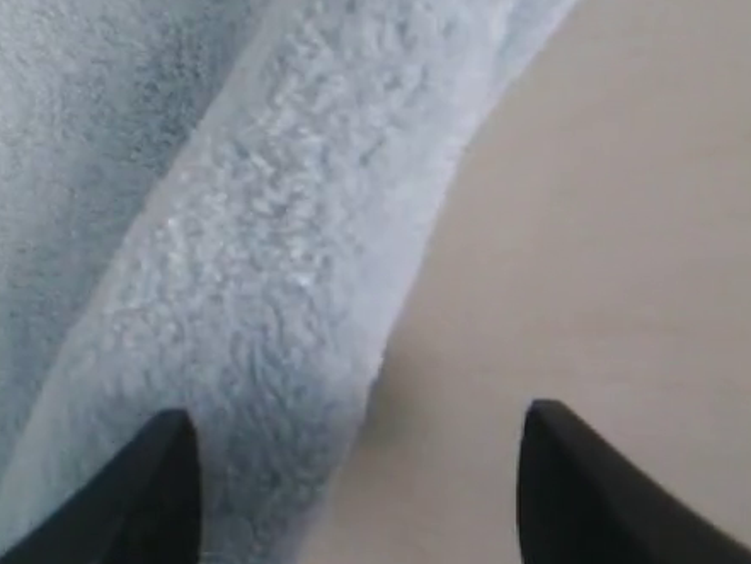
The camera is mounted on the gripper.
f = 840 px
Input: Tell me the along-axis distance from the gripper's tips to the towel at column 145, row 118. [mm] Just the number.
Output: 56
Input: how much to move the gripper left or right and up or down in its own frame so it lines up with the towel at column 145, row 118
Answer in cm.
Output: 3.9 left, 3.9 up
